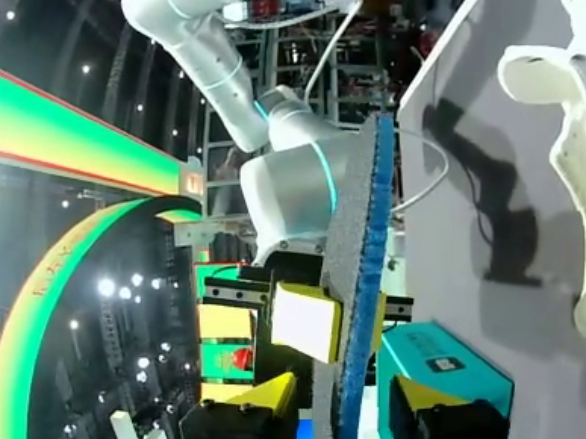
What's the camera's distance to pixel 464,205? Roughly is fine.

About 52 cm.

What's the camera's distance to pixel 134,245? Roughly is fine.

About 564 cm.

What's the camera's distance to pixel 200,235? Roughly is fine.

About 703 cm.

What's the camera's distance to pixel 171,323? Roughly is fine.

About 636 cm.

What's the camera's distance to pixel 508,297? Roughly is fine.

About 36 cm.

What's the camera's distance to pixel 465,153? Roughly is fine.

About 51 cm.

